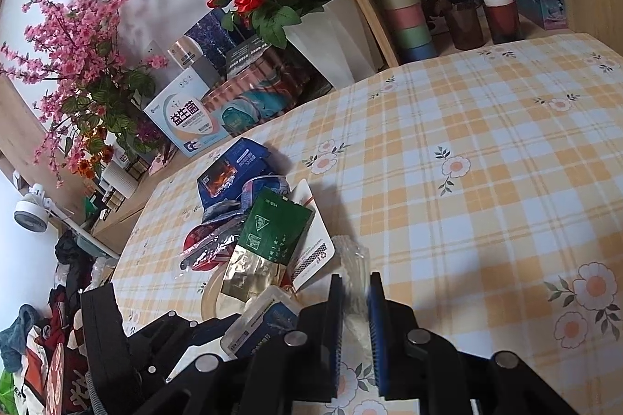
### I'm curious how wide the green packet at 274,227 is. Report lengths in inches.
2.1 in

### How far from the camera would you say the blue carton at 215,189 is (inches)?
17.7 in

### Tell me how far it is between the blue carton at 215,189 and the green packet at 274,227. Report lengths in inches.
10.1 in

